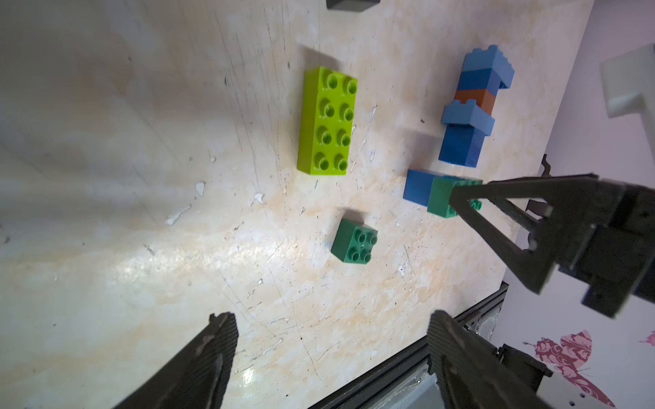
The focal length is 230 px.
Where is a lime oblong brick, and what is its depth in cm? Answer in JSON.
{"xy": [328, 120], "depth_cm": 14.9}
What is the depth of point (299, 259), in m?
0.187
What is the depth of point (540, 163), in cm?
61.8
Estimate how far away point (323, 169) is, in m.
0.152
